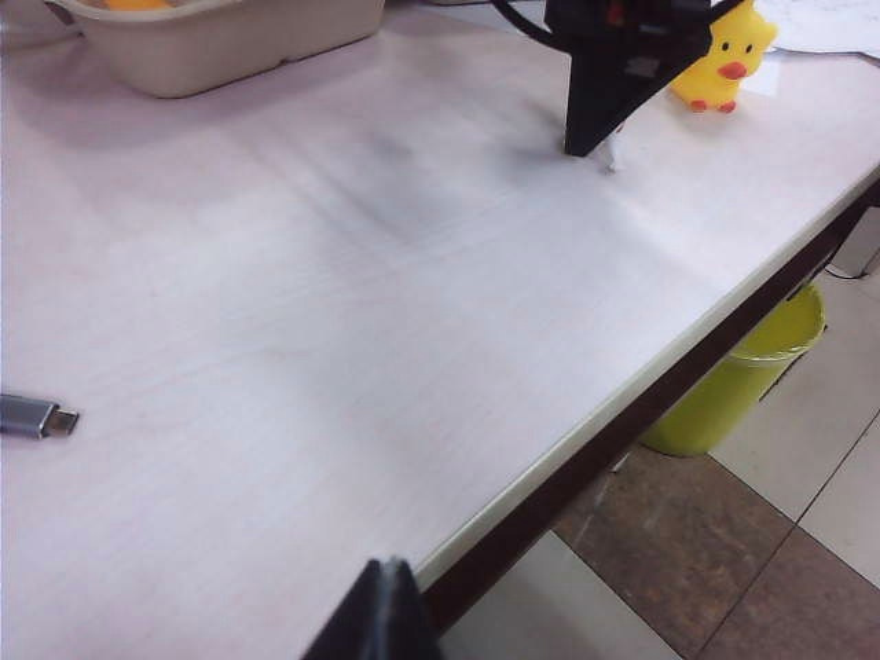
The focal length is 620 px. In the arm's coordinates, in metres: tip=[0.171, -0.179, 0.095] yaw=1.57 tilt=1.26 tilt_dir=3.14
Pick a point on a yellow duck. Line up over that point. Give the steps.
Yellow duck: at (707, 85)
Going straight down, the gripper lands: below the picture
Offset right in the picture ~ 0.139 m
Offset up in the picture ~ 0.282 m
Picture right, in the arm's axes = (cos(yaw), sin(yaw)) = (cos(1.57), sin(1.57)) = (0.001, 1.000)
Picture up, in the arm's axes = (-sin(yaw), cos(yaw)) = (-1.000, 0.001)
Move = offset right * picture right + offset up * picture up = 0.139 * (0.001, 1.000) + 0.282 * (-1.000, 0.001) = (-0.282, 0.139) m
New position = tip + move = (0.171, -0.179) + (-0.282, 0.139) = (-0.111, -0.040) m
Distance to move = sqrt((-0.282)**2 + 0.139**2) = 0.314 m
Lined up already (within 0.02 m)? 0.314 >= 0.02, so no
